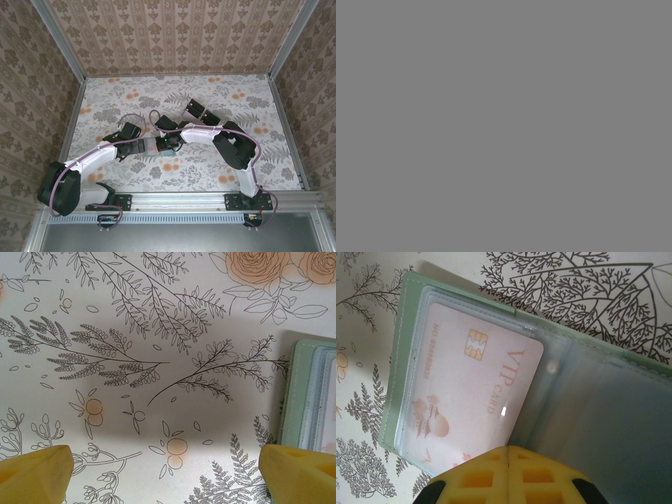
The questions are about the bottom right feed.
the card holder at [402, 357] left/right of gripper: left
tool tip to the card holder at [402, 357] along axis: 3.4 cm
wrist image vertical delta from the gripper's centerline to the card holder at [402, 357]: up by 3.6 cm
